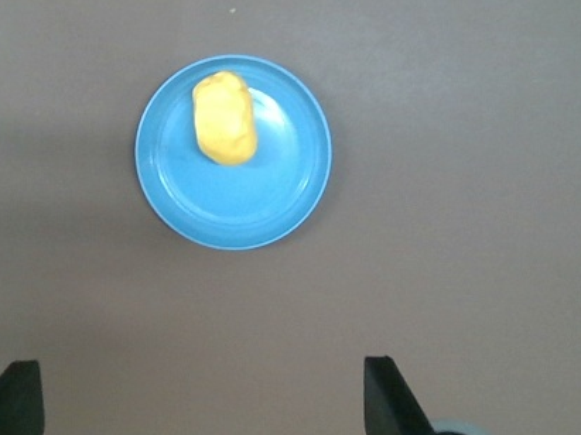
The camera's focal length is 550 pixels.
Determine the lateral and vertical displacement of the end effector required to align it with the bumpy yellow oval potato in the end effector's frame. Report lengths in metres. Roughly is fine.
0.00 m right; 0.07 m up
What's the camera depth reading for the bumpy yellow oval potato? Report lengths in metres. Roughly is fine.
0.51 m
Tell me the along-axis distance from the gripper's tips to the plate seen at (246, 205). Report lengths in metres. Roughly is fine.
0.40 m
Must the jaws be moved left so they line up with the plate seen at (246, 205)? Reply YES or NO.
NO
